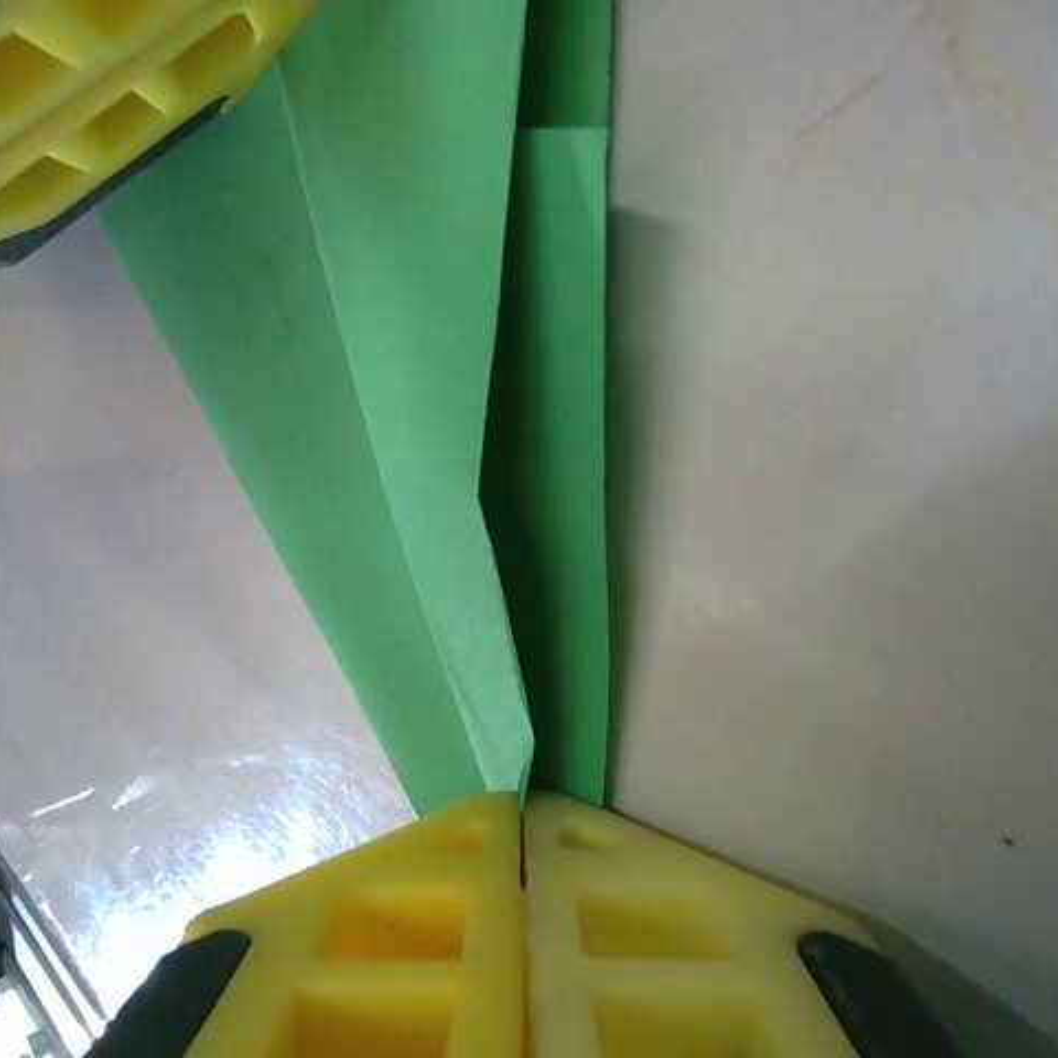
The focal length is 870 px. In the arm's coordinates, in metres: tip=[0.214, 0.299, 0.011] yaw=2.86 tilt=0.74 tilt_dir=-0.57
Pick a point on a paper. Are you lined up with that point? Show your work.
Paper: at (408, 441)
Going straight down, the gripper lands at: (535, 832)
Gap right in the image ≈ -0.013 m
Gap up in the image ≈ 0.043 m
Image right, in the arm's axes = (cos(yaw), sin(yaw)) = (cos(2.86), sin(2.86)) = (-0.961, 0.278)
Image up, in the arm's axes = (-sin(yaw), cos(yaw)) = (-0.278, -0.961)
Move = gap right × image right + gap up × image up = -0.013 × (-0.961, 0.278) + 0.043 × (-0.278, -0.961) = (0.001, -0.045) m
Goal = tip + move = (0.214, 0.299) + (0.001, -0.045) = (0.215, 0.254) m
Distance to move = √(0.001² + (-0.045)²) = 0.045 m
Lined up (within 0.02 m)? 0.045 ≥ 0.02, so no
